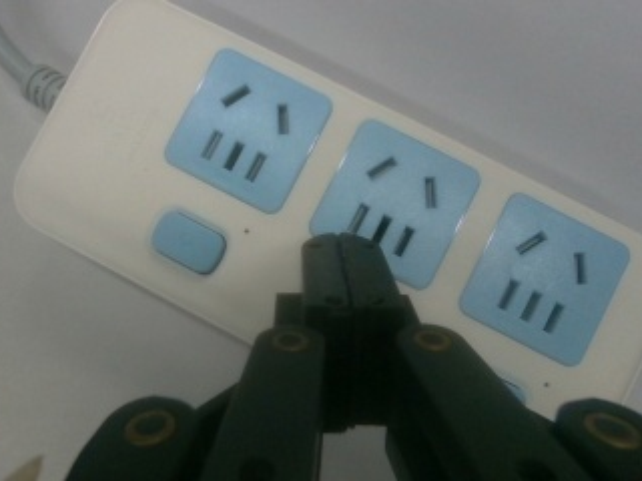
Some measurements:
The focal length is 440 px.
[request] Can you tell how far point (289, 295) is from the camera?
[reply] ~9.2 centimetres
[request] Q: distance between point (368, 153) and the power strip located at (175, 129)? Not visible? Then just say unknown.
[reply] ~5.0 centimetres
